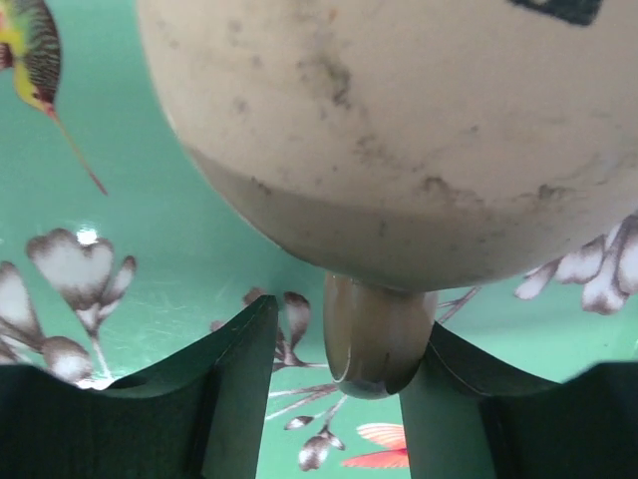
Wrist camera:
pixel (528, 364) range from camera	17 cm
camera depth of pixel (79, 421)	4 cm
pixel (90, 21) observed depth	12 cm
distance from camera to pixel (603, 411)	3 cm
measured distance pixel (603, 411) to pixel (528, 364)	16 cm
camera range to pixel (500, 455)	5 cm
